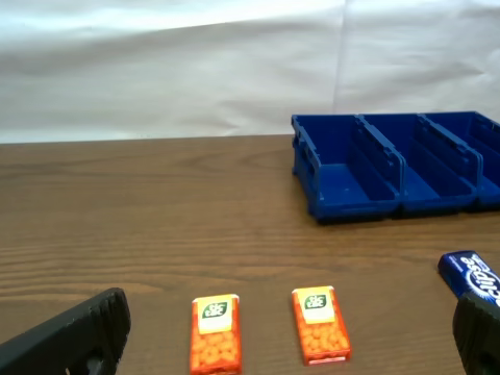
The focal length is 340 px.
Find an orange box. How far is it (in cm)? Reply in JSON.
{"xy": [320, 324], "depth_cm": 27.3}
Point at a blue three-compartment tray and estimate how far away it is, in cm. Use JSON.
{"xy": [385, 166], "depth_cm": 40.1}
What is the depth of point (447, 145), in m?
0.443
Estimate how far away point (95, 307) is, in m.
0.086
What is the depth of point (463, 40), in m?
0.589
